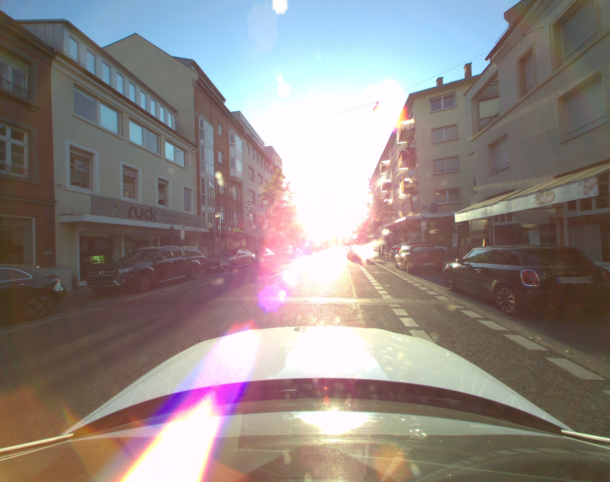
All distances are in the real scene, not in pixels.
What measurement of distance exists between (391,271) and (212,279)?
1046 cm

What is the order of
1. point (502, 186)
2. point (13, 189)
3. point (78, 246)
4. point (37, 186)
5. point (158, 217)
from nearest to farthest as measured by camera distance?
point (13, 189)
point (37, 186)
point (78, 246)
point (502, 186)
point (158, 217)

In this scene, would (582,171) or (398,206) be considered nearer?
(582,171)

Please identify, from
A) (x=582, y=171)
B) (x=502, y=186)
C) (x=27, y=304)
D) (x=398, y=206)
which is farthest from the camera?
(x=398, y=206)

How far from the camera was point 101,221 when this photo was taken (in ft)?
33.6

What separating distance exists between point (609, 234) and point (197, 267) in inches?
657

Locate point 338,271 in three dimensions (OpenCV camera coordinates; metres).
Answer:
(1.77, 1.90, 13.69)

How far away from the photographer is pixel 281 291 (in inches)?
315

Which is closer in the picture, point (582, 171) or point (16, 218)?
point (582, 171)

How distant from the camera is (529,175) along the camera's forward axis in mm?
9713

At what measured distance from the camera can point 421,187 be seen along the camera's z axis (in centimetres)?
2308

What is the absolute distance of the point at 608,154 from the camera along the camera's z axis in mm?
6825

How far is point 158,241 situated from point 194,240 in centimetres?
375

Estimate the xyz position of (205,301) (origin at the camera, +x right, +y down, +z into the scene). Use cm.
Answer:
(-320, 190, 706)

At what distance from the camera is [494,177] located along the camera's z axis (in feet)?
39.1

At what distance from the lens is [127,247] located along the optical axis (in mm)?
12792

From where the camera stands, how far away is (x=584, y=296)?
13.6ft

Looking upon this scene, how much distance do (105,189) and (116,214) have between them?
1989 mm

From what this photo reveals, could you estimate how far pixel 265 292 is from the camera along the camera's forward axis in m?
8.00

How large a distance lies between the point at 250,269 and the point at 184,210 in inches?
269

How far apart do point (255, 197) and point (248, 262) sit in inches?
644

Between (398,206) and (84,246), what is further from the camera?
(398,206)

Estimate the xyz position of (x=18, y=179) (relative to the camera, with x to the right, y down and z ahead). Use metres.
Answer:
(-11.07, -2.27, 8.70)
